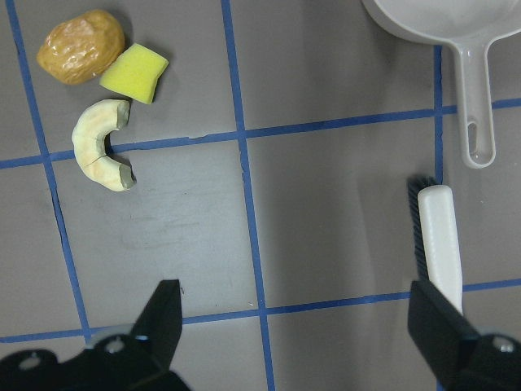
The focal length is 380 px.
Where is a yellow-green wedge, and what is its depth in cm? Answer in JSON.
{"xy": [134, 73], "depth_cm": 41.6}
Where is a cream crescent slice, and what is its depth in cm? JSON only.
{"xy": [98, 147], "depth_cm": 43.6}
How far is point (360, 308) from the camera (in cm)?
51.4
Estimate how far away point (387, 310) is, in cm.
51.5
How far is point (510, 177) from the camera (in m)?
0.480
